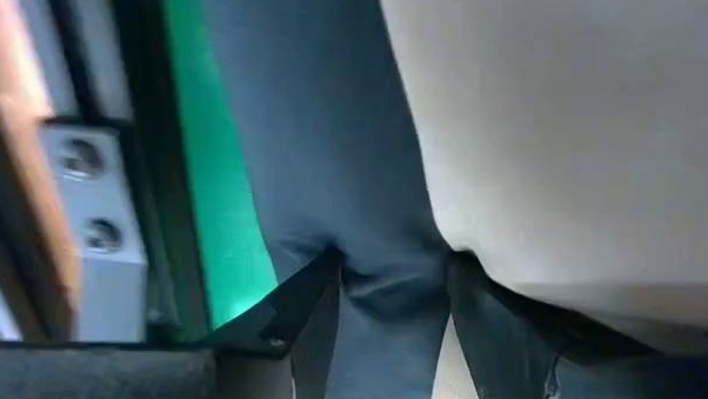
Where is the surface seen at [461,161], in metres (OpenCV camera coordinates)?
(0.028, -0.010, 0.098)

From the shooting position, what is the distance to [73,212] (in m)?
0.093

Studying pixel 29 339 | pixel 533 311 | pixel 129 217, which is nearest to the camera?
pixel 533 311

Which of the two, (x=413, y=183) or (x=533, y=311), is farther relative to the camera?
(x=413, y=183)

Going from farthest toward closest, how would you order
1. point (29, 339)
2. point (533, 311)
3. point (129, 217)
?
point (29, 339) → point (129, 217) → point (533, 311)

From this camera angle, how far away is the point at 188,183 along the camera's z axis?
11.2 cm

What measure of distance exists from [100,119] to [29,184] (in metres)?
0.055

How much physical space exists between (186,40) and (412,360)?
0.367ft

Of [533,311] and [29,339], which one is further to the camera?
[29,339]

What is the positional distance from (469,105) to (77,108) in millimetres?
92

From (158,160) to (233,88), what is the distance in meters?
0.027

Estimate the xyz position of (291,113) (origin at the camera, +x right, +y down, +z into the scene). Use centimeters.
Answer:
(-1.6, -2.2, 9.7)

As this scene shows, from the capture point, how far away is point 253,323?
0.063m

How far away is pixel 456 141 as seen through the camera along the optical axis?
9.6cm

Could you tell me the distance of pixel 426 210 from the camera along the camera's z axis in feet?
0.341

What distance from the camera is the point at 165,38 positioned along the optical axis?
9.3 centimetres

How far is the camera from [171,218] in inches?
4.19

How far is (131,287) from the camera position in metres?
0.100

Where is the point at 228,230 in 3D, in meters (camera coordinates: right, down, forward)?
(-0.040, 0.010, 0.120)

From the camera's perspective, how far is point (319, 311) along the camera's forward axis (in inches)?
2.92

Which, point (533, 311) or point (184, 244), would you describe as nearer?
point (533, 311)

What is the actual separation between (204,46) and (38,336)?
12.0cm

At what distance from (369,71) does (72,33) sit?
0.065m
